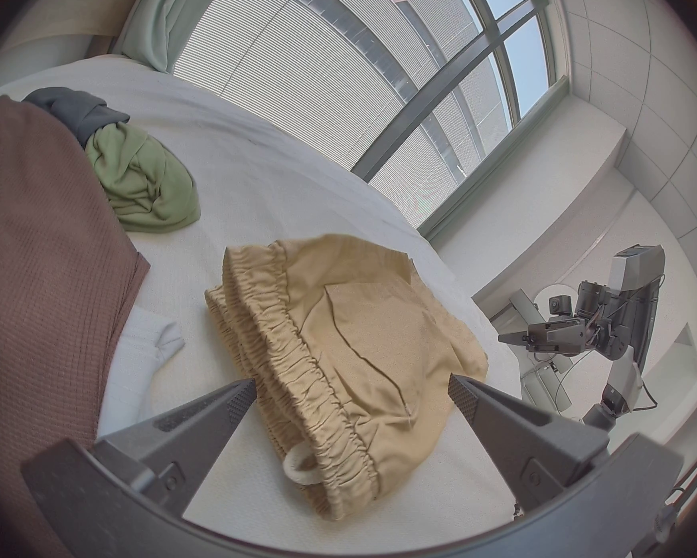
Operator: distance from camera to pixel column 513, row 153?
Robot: 149.5 centimetres.
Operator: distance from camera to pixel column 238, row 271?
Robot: 9.9 centimetres.
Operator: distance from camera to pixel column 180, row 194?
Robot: 13.8 centimetres.
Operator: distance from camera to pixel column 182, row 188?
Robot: 14.0 centimetres.
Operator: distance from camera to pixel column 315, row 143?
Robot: 113.6 centimetres.
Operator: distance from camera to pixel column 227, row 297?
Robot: 10.3 centimetres.
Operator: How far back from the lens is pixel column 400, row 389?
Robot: I'd say 13.3 centimetres.
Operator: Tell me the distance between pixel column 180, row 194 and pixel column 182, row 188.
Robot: approx 0.8 centimetres
